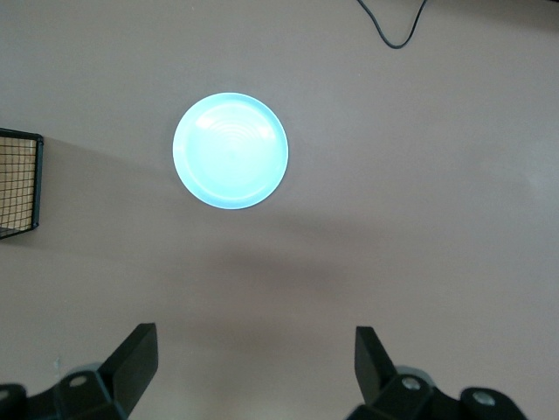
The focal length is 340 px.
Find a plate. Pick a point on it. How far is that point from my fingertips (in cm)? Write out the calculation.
Where the fingertips would meet: pixel (259, 334), depth ≈ 16.4 cm
Plate: pixel (230, 143), depth ≈ 55.6 cm
Forward = object depth − fingertip depth = 55.6 − 16.4 = 39.2 cm
Right of the fingertips ≈ -7.4 cm
Down from the fingertips ≈ -17.0 cm
Distance = √(forward² + right² + down²) = √(39.2² + (-7.4)² + (-17.0)²) = 43.4 cm
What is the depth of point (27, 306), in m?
0.595
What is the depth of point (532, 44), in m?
0.550
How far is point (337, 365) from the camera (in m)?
0.631
